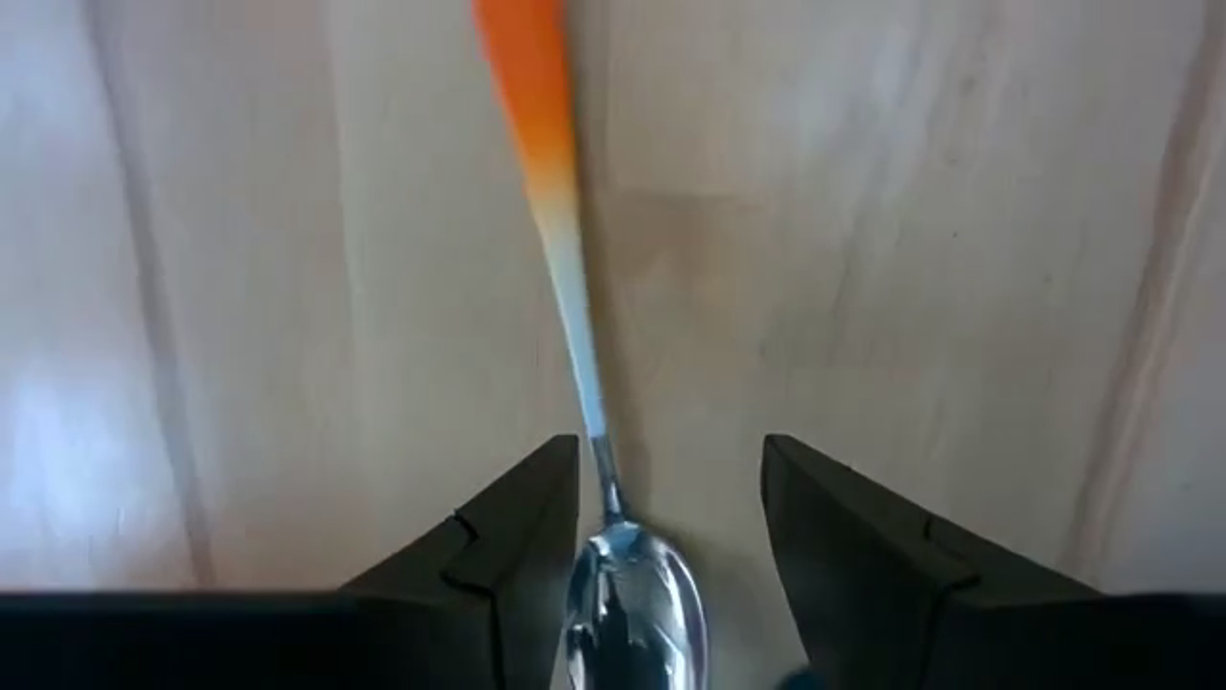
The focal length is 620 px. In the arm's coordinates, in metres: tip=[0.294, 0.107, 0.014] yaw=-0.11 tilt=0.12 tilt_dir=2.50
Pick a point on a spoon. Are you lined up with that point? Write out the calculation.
Spoon: pixel (573, 328)
Going straight down, the gripper lands at: (678, 405)
Offset right in the picture ≈ -0.022 m
Offset up in the picture ≈ 0.018 m
Picture right, in the arm's axes = (cos(yaw), sin(yaw)) = (cos(-0.11), sin(-0.11)) = (0.994, -0.110)
Picture up, in the arm's axes = (-sin(yaw), cos(yaw)) = (0.110, 0.994)
Move = offset right * picture right + offset up * picture up = -0.022 * (0.994, -0.110) + 0.018 * (0.110, 0.994) = (-0.020, 0.020) m
Goal = tip + move = (0.294, 0.107) + (-0.020, 0.020) = (0.274, 0.127) m
Length of the move = sqrt((-0.020)^2 + 0.020^2) = 0.028 m
Lined up (within 0.02 m)? 0.028 >= 0.02, so no
